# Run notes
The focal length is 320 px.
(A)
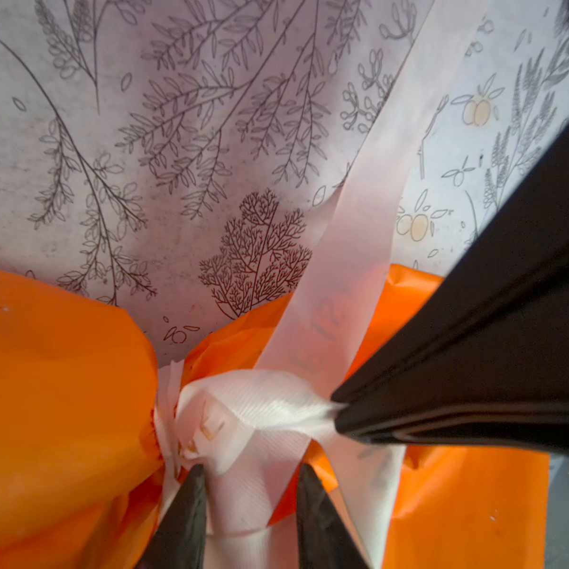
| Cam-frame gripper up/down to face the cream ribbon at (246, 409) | Up |
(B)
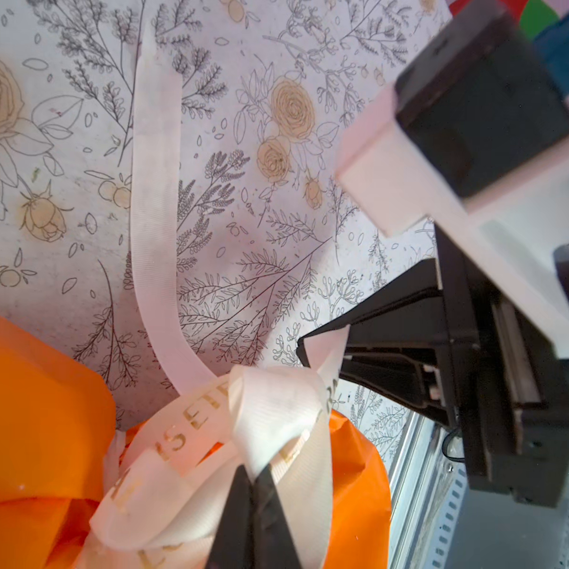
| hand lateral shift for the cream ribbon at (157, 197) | Left 0.05 metres |
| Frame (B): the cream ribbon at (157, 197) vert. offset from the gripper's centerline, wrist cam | Up 0.06 metres |
